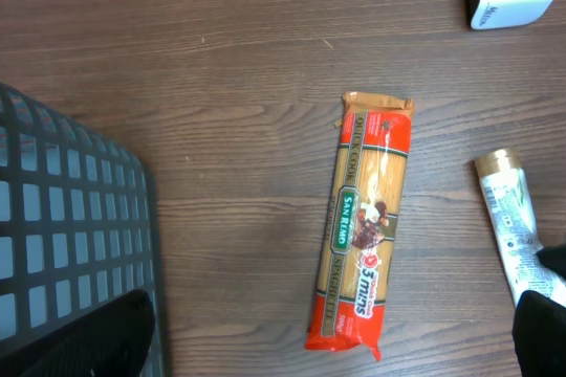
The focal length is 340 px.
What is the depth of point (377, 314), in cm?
39.5
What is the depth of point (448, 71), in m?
0.445
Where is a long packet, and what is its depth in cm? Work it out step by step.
Position in the image: (363, 215)
Endpoints: (343, 349), (383, 95)
Apparent size = sqrt((383 - 343)**2 + (349 - 95)**2) = 257 px
Actual size ~ 31.1 cm
Distance = focal length * actual size / apparent size = 340 * 31.1 / 257 = 41.1 cm
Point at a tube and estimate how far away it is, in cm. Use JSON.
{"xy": [502, 181], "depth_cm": 38.7}
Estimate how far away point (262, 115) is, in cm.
45.4
